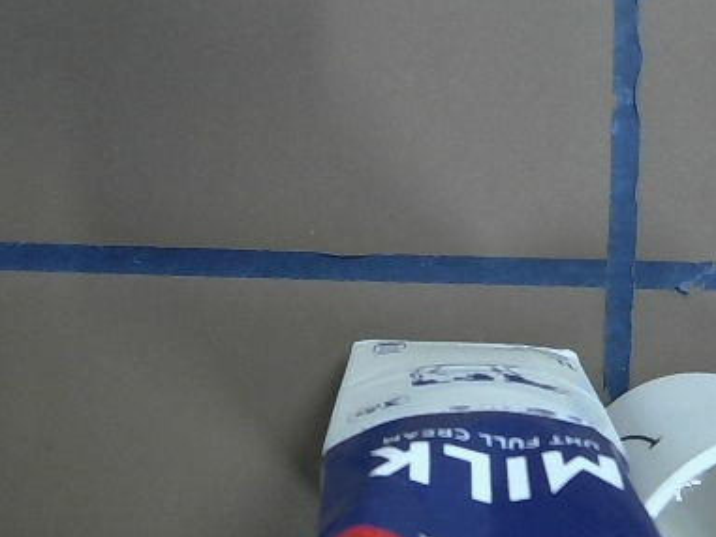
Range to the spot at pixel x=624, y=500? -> 6.9in
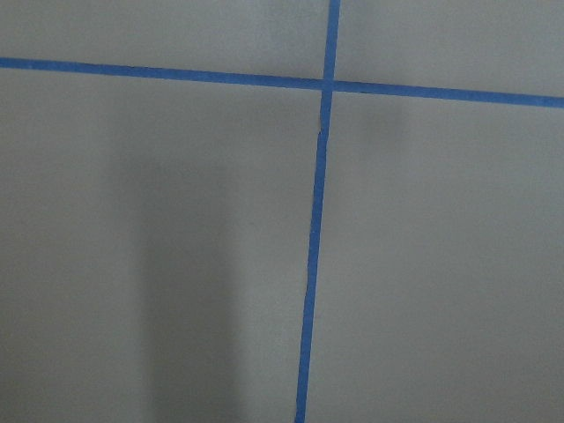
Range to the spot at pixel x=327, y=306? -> 15.7in
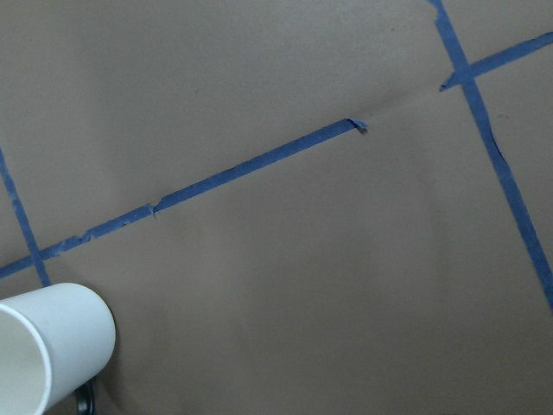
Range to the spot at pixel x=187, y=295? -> 13.4in
